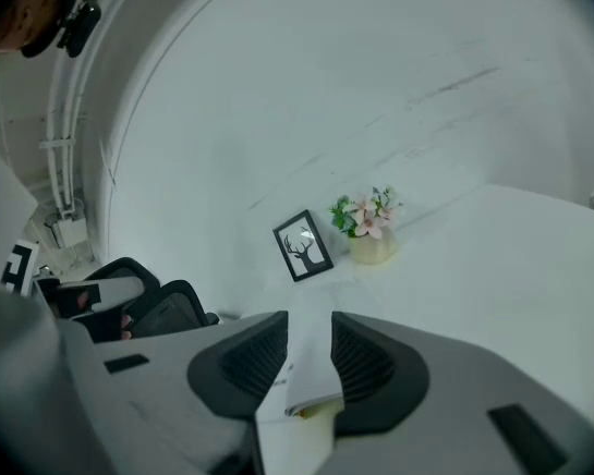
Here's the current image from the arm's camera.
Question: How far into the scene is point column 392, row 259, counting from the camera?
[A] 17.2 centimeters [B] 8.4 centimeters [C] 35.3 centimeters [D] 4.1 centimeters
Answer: [C]

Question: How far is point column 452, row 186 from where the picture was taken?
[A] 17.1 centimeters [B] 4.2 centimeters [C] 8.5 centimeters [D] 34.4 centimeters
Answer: [D]

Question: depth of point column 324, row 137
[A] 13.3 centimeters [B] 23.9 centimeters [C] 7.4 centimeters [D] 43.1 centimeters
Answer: [D]

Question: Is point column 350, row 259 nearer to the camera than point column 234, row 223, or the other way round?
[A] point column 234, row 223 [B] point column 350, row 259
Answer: [B]

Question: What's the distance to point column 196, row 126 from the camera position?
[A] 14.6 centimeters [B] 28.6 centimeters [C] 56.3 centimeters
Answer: [C]

